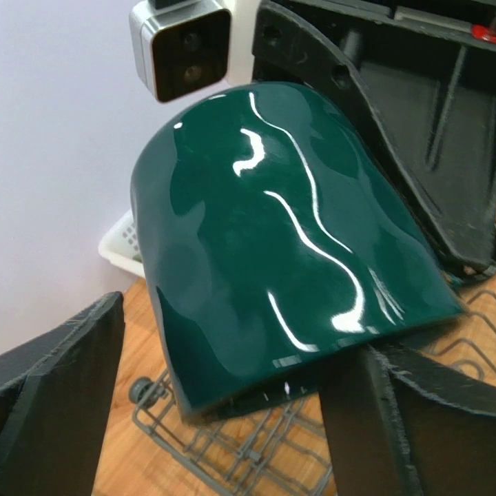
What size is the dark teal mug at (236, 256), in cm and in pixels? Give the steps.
Physical span ≈ 7.3 cm
Opposite edges: (151, 300), (386, 180)
Apparent span = √((386 - 151)² + (300 - 180)²) = 264 px
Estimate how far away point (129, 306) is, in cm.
69.9
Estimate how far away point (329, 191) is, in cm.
11.2
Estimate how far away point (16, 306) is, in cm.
60.9
